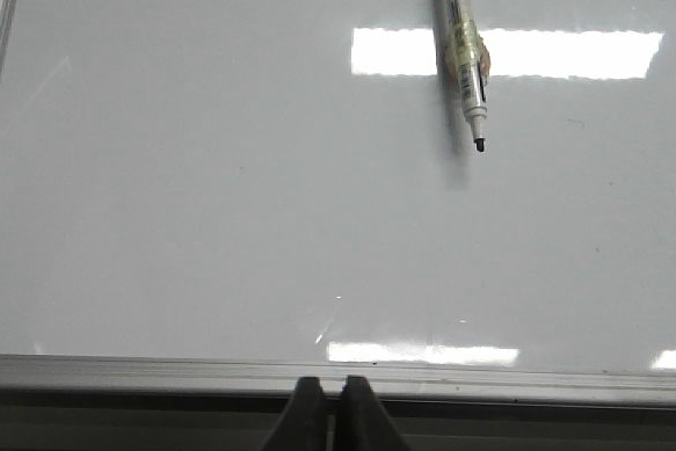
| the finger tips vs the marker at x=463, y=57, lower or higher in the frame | lower |
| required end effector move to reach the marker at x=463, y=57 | 3 inches to the right, then 2 inches up, then 11 inches forward |
